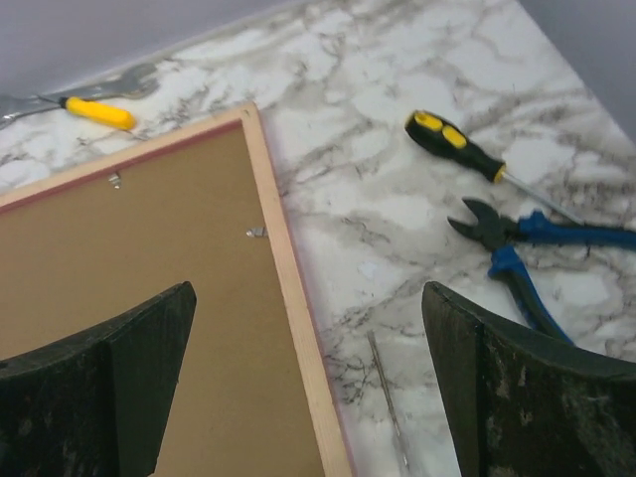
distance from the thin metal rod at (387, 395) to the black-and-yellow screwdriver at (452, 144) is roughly 18 centimeters
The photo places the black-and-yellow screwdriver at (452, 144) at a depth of 29 centimeters.
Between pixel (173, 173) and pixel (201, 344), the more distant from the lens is pixel (173, 173).
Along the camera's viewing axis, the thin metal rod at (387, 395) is 25 centimeters out.
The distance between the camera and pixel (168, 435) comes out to 25 centimeters.
